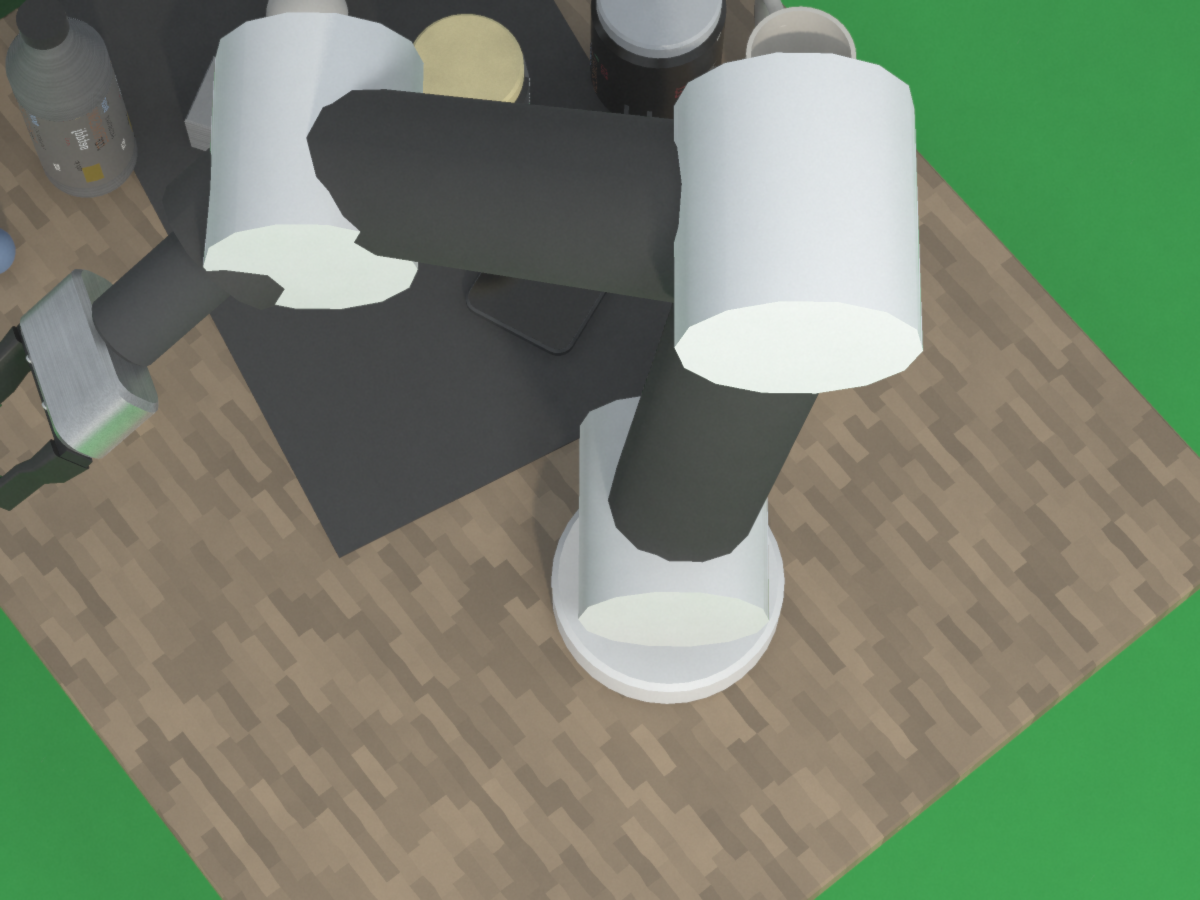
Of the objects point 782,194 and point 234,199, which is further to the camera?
point 234,199

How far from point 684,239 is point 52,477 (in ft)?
1.455

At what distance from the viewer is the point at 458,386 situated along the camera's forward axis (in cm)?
188.1

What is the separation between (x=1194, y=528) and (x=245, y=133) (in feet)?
2.298

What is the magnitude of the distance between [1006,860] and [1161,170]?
708 millimetres

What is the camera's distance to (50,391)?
156.1cm

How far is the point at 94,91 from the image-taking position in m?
1.808

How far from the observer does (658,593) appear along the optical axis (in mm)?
1637

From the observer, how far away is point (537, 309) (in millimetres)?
1891

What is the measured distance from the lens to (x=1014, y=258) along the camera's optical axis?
6.291ft

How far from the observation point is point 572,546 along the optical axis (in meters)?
1.810

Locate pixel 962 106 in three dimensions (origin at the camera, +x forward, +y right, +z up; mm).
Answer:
(2891, 357, 338)

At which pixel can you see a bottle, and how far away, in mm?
(70,101), 1802 mm

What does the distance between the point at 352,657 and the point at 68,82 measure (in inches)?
15.49

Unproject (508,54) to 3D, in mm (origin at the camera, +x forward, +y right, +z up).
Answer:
(1800, -56, 243)

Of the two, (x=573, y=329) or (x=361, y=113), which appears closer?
(x=361, y=113)

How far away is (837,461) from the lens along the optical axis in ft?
6.129

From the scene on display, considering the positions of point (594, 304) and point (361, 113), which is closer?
point (361, 113)
